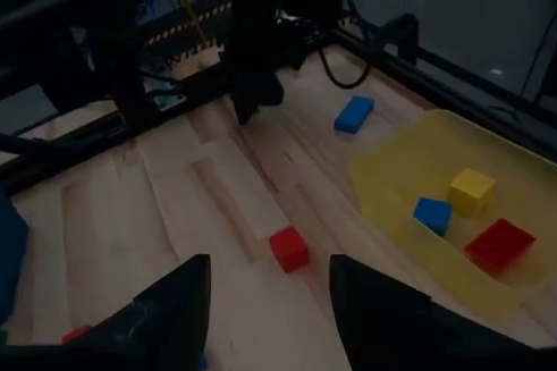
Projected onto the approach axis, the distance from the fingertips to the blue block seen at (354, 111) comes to 41.4 centimetres.
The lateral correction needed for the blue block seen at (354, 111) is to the right.
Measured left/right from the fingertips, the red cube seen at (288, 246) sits 4.0 centimetres to the right.
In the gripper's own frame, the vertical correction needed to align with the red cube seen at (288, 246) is 11.2 centimetres down.
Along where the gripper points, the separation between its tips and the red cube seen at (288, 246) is 23.7 centimetres.
